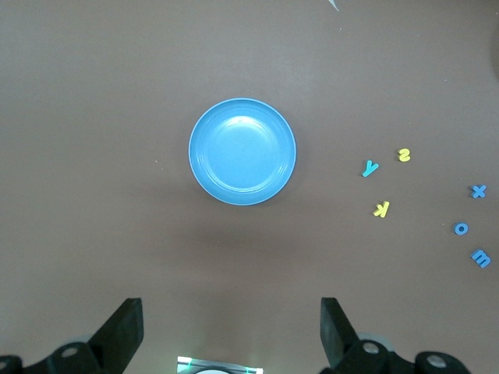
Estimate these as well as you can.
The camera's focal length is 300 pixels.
<question>Along the tool's pointing axis, how far past the tip is the blue plate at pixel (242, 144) in inches? A rough figure will do. Just the number.</question>
<answer>16</answer>
<question>Up or down, and how much, to bring the fingers in line with the blue plate in the wrist camera picture in inches? A rough figure will do. Just the number. Use signs: + is up.</question>
<answer>4</answer>
